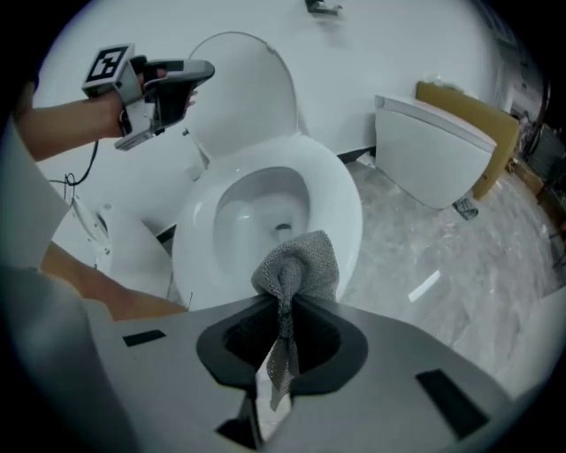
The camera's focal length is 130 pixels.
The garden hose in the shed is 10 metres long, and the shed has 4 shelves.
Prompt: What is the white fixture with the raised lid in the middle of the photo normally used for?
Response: It is used for getting rid of human waste by flushing it away.

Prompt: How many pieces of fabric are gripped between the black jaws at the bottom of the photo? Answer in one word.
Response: One

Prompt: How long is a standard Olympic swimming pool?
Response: 50 metres

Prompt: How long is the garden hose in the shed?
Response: 10 metres

Prompt: Please tell me the depth of the point at x=195, y=258 as seen from the camera.
Response: roughly 20.2 cm

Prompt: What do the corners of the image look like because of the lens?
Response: Dark, with a rounded edge

